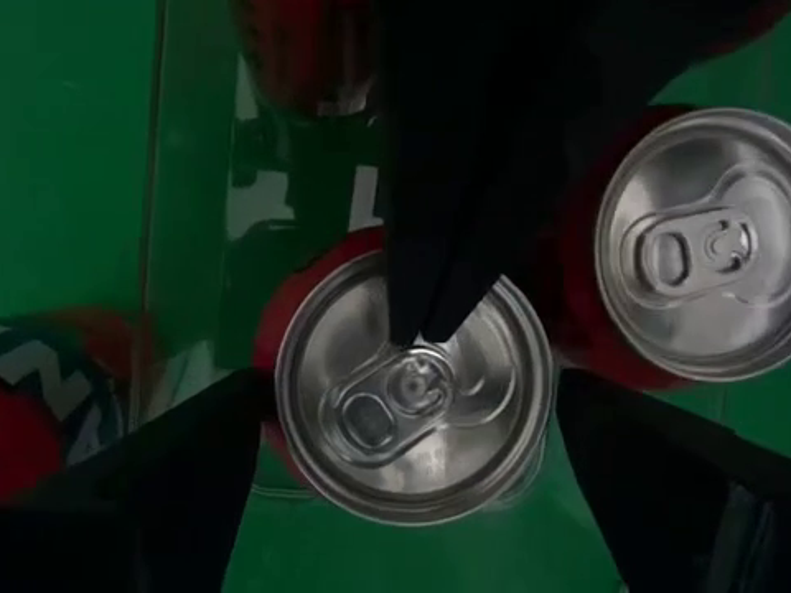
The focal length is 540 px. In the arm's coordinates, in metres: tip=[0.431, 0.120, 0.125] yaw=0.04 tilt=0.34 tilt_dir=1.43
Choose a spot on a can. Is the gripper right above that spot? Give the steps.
Can: pixel (412, 422)
Where the gripper would land: (405, 394)
Offset right in the image ≈ 0.000 m
Offset up in the image ≈ -0.004 m
Image right, in the arm's axes = (cos(yaw), sin(yaw)) = (cos(0.04), sin(0.04)) = (0.999, 0.040)
Image up, in the arm's axes = (-sin(yaw), cos(yaw)) = (-0.040, 0.999)
Move = offset right × image right + offset up × image up = 0.000 × (0.999, 0.040) + (-0.004) × (-0.040, 0.999) = (0.000, -0.004) m
Goal = tip + move = (0.431, 0.120) + (0.000, -0.004) = (0.431, 0.116) m
Length of the move = √(0.000² + (-0.004)²) = 0.004 m
Lined up (within 0.02 m)? 0.004 < 0.02, so yes
